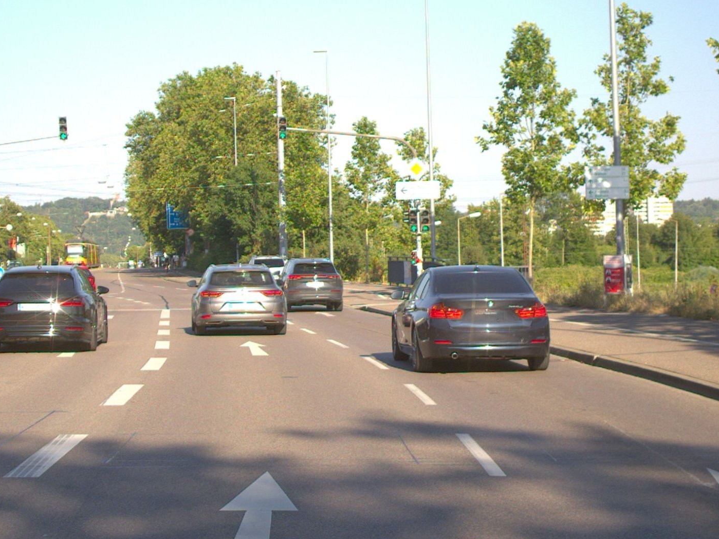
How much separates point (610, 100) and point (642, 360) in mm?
22658

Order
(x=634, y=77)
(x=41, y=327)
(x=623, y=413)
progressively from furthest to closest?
(x=634, y=77)
(x=41, y=327)
(x=623, y=413)

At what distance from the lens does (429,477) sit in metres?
12.4

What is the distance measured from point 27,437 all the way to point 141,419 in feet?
6.17

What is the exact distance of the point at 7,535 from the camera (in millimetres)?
9819

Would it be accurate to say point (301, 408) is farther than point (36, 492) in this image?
Yes

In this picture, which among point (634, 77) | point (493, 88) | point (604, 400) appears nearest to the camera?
point (604, 400)

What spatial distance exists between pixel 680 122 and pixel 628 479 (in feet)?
111

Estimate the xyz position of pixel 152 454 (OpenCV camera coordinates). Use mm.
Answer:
(-1613, 1438, 13698)

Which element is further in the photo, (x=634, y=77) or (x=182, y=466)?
(x=634, y=77)

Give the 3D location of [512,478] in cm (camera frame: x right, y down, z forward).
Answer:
(107, 145, 1234)

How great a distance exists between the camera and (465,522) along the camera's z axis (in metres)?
10.4

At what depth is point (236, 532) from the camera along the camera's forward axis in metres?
9.97

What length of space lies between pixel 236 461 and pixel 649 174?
3167 centimetres

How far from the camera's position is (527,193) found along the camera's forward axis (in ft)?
186

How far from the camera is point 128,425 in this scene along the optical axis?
16271mm

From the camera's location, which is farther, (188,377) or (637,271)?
(637,271)

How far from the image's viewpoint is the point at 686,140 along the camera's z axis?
45388 millimetres

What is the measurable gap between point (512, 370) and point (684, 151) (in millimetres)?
22553

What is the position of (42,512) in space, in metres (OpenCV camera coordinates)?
(-1.93, 1.47, 10.69)

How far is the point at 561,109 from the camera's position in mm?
55410

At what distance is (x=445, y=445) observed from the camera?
47.7 ft

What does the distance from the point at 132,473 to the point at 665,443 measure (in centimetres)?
463
